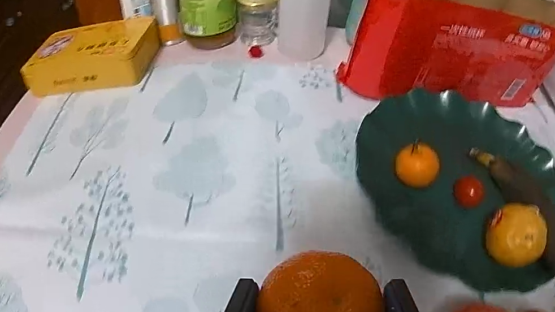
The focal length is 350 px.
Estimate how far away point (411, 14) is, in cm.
27.8
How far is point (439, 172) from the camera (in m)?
0.327
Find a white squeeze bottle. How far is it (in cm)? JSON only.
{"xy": [302, 11], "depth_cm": 36.9}
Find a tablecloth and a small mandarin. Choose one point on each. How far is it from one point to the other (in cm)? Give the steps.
Tablecloth: at (121, 169), depth ≈ 29.7 cm
Small mandarin: at (417, 163), depth ≈ 29.3 cm
Difference across the image ≈ 27.6 cm
Depth difference = 29.7 − 29.3 = 0.4 cm
Distance = √(difference across the image² + depth difference²) = √(27.6² + 0.4²) = 27.6 cm
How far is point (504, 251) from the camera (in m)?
0.248
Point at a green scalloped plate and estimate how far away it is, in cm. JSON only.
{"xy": [375, 146], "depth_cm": 32.1}
